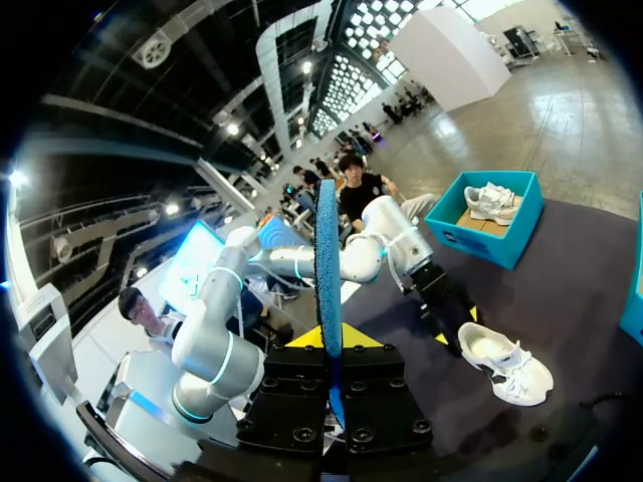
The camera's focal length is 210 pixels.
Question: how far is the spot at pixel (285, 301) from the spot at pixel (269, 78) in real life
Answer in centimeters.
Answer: Around 615.7 centimeters

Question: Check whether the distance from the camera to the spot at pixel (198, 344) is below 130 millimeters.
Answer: No

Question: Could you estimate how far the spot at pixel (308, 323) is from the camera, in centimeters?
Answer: Around 281.8 centimeters

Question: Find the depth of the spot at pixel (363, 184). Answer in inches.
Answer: Around 70.4 inches

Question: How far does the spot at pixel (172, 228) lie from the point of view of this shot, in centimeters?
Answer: Around 566.9 centimeters

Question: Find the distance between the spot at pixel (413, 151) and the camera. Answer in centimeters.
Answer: Around 444.0 centimeters

